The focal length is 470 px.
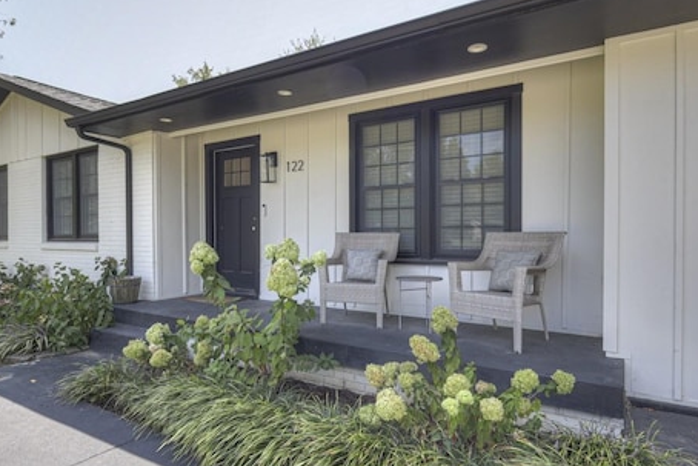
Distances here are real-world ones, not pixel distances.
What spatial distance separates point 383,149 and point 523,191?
1.51 m

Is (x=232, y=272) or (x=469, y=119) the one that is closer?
(x=469, y=119)

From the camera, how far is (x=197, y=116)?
527cm

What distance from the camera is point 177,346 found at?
11.7 ft

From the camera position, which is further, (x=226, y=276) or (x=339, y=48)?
(x=226, y=276)

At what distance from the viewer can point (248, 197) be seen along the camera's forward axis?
5.99 meters

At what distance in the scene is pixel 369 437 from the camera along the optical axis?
7.52 ft

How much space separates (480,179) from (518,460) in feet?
9.30

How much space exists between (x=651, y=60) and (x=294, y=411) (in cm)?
320

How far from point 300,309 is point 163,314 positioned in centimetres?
236

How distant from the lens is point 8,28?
5559 millimetres

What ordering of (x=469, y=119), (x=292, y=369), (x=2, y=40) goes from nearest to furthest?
(x=292, y=369) < (x=469, y=119) < (x=2, y=40)

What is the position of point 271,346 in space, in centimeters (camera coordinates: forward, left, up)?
(305, 51, -75)

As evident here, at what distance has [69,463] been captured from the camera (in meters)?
2.52

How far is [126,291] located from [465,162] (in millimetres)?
4206

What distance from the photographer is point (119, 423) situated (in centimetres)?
306

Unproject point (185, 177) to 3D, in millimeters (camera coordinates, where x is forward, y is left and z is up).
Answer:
(6088, 2152, 725)

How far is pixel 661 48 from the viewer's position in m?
3.13

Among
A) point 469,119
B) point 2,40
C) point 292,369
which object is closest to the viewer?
point 292,369

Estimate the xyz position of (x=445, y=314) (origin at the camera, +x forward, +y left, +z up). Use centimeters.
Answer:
(242, -49, -42)

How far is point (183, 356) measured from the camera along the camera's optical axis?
3.60 metres

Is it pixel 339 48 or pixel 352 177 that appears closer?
pixel 339 48

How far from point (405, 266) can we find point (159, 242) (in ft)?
10.3
